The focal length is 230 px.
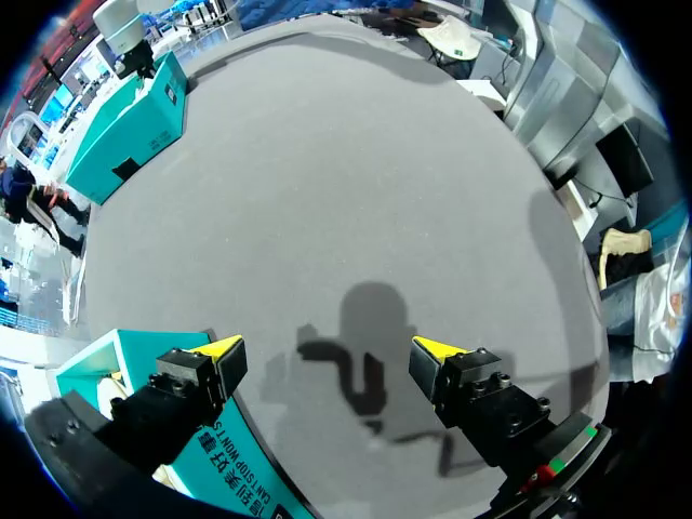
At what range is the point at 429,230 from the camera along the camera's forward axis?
263 mm

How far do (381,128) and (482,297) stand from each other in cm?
28.4

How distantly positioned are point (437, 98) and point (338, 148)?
0.24 metres

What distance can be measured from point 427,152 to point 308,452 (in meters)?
0.43

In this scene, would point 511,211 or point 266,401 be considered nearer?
point 266,401

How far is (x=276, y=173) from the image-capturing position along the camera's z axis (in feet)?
0.97

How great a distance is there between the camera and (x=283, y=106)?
0.34 metres

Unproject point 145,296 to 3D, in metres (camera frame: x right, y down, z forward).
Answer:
(-0.299, 0.058, 0.255)

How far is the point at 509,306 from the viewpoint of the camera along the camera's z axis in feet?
0.76

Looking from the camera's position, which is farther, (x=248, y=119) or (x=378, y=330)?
(x=248, y=119)

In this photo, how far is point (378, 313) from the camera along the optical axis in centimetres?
24.1

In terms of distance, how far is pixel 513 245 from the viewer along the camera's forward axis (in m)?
0.25

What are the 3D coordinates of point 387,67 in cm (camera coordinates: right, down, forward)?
(10.8, -42.6, 36.8)

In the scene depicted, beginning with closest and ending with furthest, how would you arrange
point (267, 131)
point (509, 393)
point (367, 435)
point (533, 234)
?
1. point (509, 393)
2. point (367, 435)
3. point (533, 234)
4. point (267, 131)

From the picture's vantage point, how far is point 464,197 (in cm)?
27.4

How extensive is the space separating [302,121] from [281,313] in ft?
0.97

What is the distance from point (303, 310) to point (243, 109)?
0.39m

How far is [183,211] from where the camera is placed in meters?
0.29

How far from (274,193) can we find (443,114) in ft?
1.07

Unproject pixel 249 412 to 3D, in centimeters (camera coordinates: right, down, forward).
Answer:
(-10.7, 18.3, 21.3)

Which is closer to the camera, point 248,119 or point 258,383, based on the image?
point 258,383

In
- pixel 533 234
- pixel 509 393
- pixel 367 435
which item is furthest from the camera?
pixel 533 234

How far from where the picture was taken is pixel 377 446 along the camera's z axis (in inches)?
7.75
